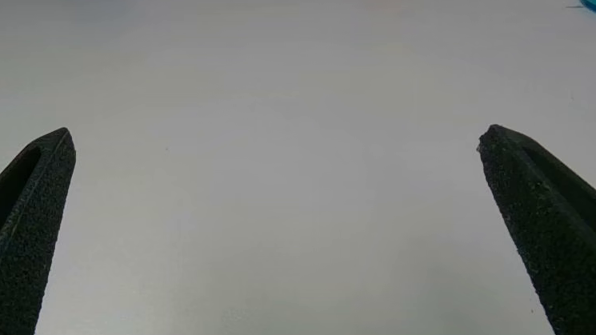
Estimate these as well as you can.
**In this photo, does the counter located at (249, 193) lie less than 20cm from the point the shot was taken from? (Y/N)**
N.

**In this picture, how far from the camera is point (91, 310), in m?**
Approximately 0.231m.

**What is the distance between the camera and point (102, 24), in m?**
Point (102, 24) sits about 0.430m away.

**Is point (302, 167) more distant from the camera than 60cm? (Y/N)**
N.

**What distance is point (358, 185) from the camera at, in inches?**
Close to 11.6in.

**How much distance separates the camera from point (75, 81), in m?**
It's about 0.365m away.

